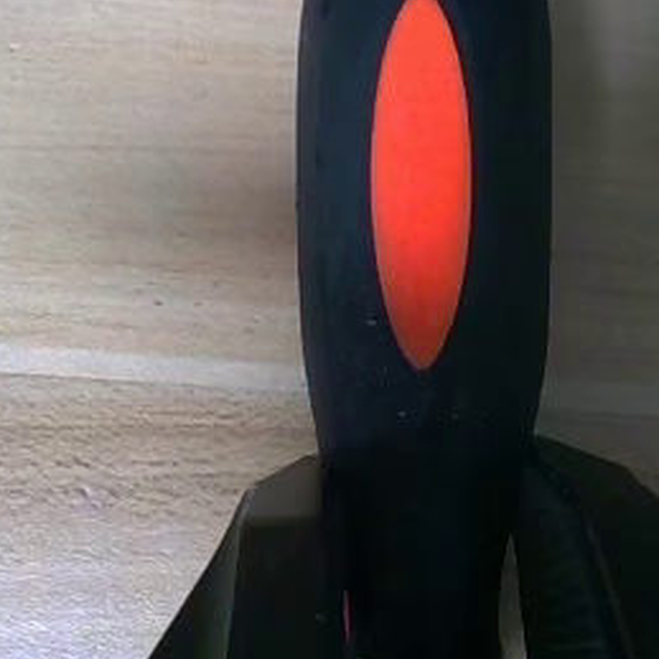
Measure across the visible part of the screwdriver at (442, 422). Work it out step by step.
Real size ≈ 2.0 cm
Edges: (316, 422), (533, 422)
Size in the image = 533 − 316 = 217 px
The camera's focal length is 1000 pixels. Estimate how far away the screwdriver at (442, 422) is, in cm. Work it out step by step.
Distance = focal length × real size / size in the image = 1000 × 2.0 / 217 = 9.2 cm
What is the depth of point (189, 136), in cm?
11.4
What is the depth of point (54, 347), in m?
0.115
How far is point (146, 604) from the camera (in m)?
0.116
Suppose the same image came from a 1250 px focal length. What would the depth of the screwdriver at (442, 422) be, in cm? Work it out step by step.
Distance = focal length × real size / size in the image = 1250 × 2.0 / 217 = 11.5 cm
